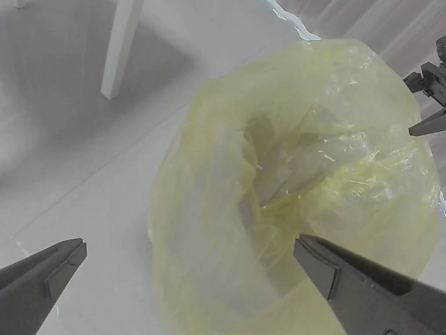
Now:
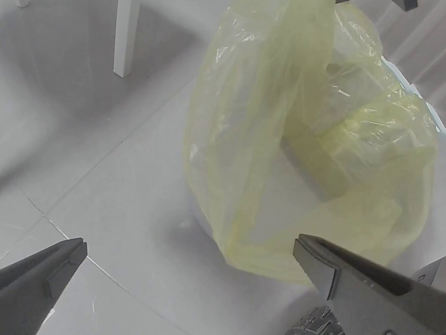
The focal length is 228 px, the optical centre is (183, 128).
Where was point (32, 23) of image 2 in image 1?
[26, 27]
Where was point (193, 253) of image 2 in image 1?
[159, 290]
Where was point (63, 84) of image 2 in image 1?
[48, 99]
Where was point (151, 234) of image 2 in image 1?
[119, 269]
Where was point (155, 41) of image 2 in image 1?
[148, 63]
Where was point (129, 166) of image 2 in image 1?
[104, 196]
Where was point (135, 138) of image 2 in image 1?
[114, 167]
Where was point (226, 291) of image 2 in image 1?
[188, 330]
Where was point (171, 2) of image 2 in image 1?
[170, 23]
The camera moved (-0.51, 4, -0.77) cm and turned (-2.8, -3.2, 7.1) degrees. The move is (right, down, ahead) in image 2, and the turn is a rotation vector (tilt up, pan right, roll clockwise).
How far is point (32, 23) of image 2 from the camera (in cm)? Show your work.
Same point in image 1: (26, 27)
Lens distortion: too large to triangulate
Estimated depth ≈ 45.3 cm
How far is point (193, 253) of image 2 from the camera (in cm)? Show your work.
Same point in image 1: (159, 290)
Lens distortion: too large to triangulate
Estimated depth ≈ 30.1 cm
